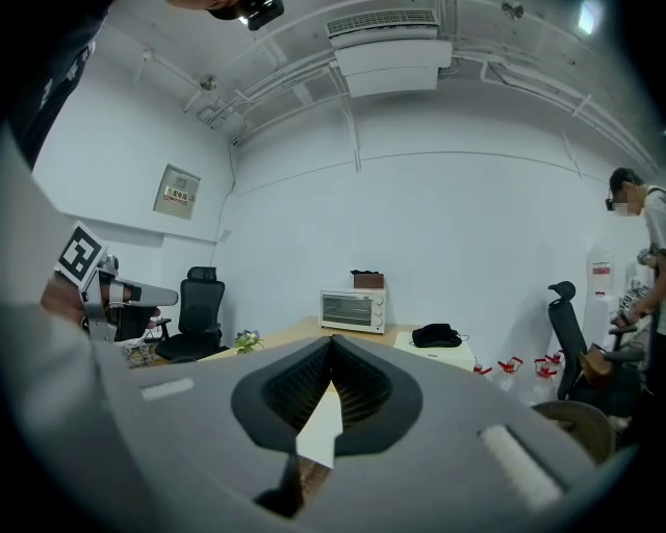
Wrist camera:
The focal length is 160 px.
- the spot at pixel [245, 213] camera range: 1709 millimeters.
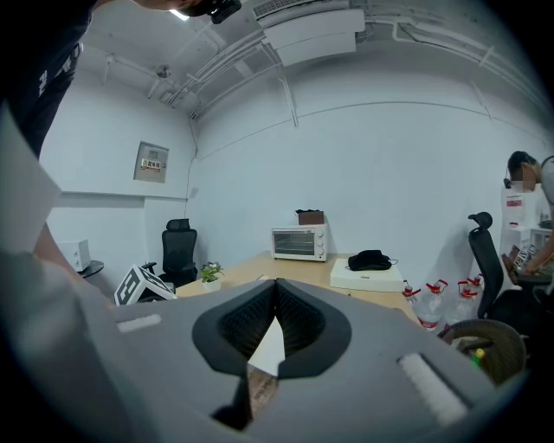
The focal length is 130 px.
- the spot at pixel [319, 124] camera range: 1071 millimeters.
